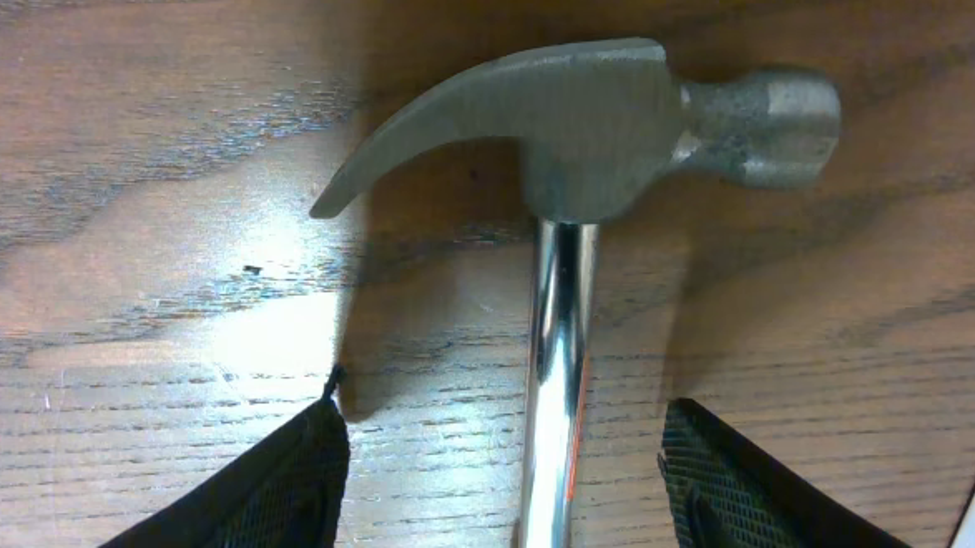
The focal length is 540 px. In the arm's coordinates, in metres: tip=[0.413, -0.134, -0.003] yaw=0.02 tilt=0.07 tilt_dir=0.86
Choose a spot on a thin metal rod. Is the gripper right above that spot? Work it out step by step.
Thin metal rod: at (563, 279)
Spot straight below the gripper: (498, 414)
Offset right in the image ≈ 0.010 m
Offset up in the image ≈ 0.032 m
Image right, in the arm's axes = (cos(yaw), sin(yaw)) = (cos(0.02), sin(0.02)) = (1.000, 0.020)
Image up, in the arm's axes = (-sin(yaw), cos(yaw)) = (-0.020, 1.000)
Move = offset right × image right + offset up × image up = 0.010 × (1.000, 0.020) + 0.032 × (-0.020, 1.000) = (0.009, 0.032) m
New position = tip + move = (0.413, -0.134) + (0.009, 0.032) = (0.422, -0.102) m
Distance to move = √(0.009² + 0.032²) = 0.033 m
Lined up (within 0.02 m)? 0.033 ≥ 0.02, so no
